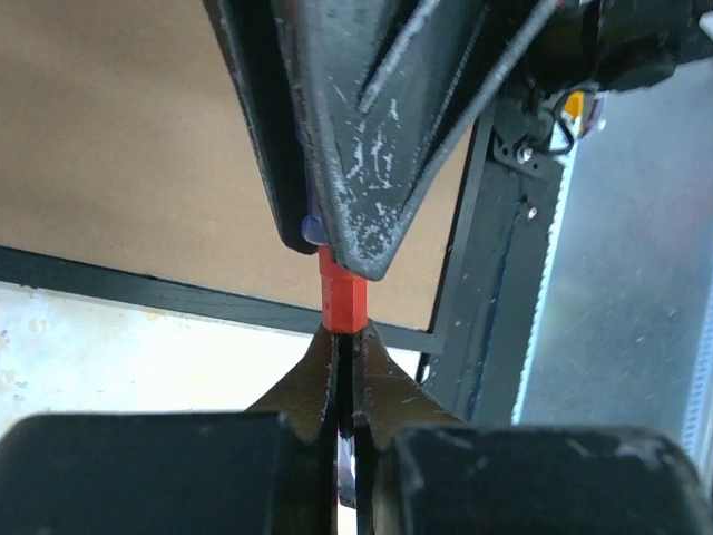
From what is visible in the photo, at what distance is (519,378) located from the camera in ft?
1.481

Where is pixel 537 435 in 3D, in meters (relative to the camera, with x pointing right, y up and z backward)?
(0.013, -0.012, -0.034)

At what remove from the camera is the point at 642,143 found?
1.748 feet

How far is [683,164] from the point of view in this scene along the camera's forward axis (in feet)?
1.917

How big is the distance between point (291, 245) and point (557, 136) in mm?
392

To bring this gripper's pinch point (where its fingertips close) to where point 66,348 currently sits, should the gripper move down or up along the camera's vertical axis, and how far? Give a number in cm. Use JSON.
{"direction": "down", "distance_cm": 2.4}

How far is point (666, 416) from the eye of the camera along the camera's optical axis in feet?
2.006

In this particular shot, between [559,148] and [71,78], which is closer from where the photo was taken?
[71,78]

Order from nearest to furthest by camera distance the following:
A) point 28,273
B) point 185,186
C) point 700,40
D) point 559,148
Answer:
1. point 28,273
2. point 185,186
3. point 700,40
4. point 559,148

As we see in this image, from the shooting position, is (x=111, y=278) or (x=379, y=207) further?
(x=111, y=278)

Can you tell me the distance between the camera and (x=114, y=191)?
0.253 meters

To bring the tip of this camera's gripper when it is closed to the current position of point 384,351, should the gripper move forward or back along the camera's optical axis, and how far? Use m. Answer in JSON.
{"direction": "back", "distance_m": 0.036}

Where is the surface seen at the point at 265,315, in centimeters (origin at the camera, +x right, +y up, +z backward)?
(-5.7, -3.0, -30.2)

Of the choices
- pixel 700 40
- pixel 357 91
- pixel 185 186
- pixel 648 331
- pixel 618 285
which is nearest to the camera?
pixel 357 91

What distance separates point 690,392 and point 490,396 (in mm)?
391

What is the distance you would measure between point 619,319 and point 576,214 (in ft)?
0.473

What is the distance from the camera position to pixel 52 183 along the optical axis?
0.779ft

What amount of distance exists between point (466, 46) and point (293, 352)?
0.254m

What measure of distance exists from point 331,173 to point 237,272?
20.8 centimetres

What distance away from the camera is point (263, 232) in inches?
11.79

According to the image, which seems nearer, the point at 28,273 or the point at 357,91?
the point at 357,91

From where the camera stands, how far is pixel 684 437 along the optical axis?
25.34 inches

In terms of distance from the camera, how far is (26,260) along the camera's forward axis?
0.762 ft

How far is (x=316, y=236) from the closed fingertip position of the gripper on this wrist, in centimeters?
4.4

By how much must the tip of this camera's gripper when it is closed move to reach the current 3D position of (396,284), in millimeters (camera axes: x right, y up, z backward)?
(31, 7, -210)

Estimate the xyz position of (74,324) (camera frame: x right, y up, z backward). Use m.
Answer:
(-0.153, -0.031, -0.256)

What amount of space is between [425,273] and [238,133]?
17.4 centimetres
